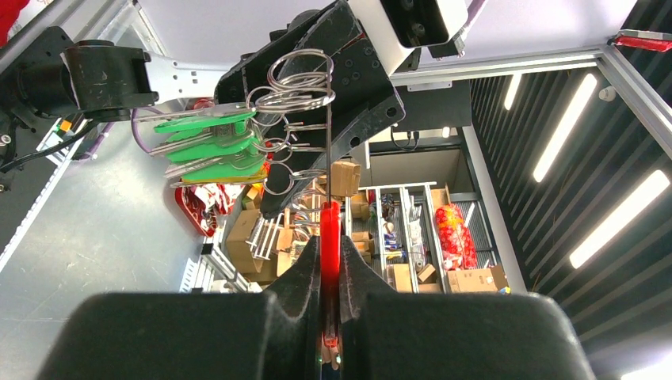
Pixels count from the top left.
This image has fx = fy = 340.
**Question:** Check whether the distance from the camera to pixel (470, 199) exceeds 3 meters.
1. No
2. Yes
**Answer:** 2

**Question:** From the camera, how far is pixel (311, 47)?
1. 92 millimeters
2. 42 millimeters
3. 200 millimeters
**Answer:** 3

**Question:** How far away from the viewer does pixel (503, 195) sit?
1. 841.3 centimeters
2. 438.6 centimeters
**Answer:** 2

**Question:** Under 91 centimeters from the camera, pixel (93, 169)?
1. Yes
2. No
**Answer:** 1

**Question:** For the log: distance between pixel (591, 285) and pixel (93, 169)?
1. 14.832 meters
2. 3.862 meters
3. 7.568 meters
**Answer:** 2

